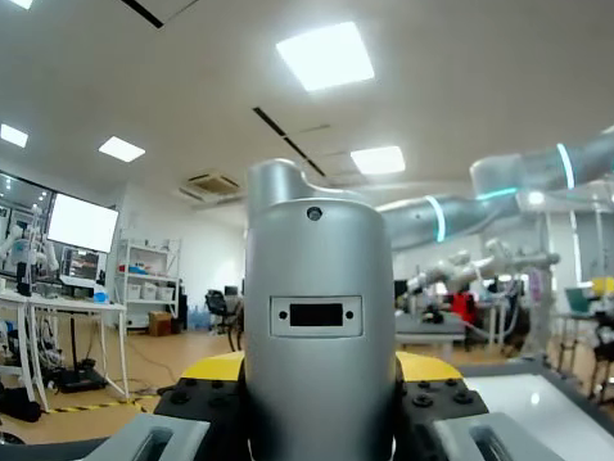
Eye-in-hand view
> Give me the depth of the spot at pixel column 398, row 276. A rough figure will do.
roughly 482 centimeters
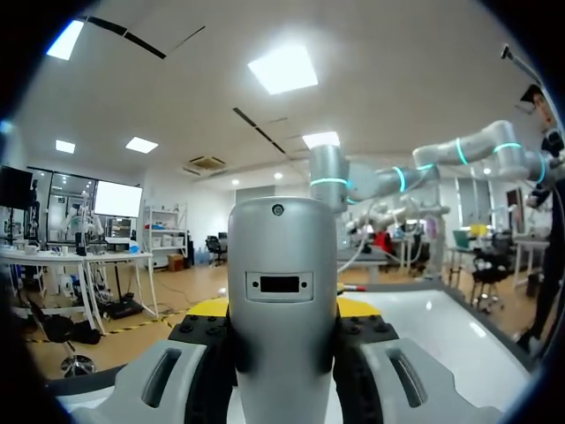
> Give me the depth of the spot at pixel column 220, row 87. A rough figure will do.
roughly 172 centimeters
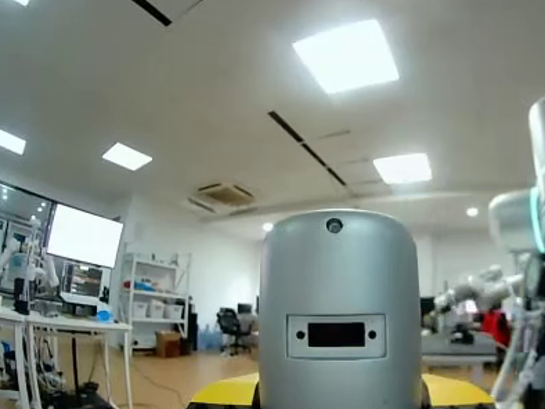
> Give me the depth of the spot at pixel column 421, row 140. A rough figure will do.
roughly 267 centimeters
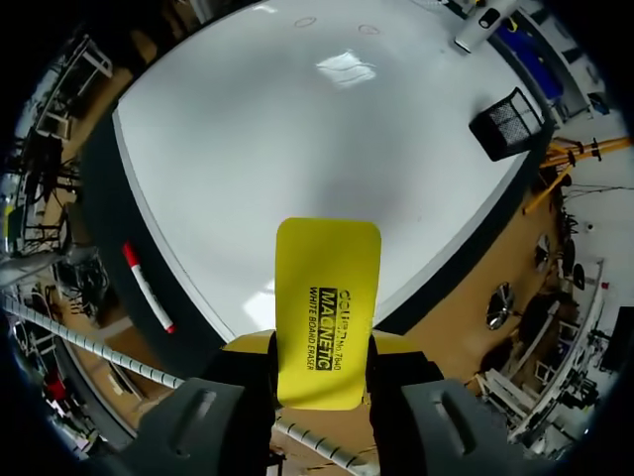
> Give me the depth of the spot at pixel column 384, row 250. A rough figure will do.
roughly 22 centimeters
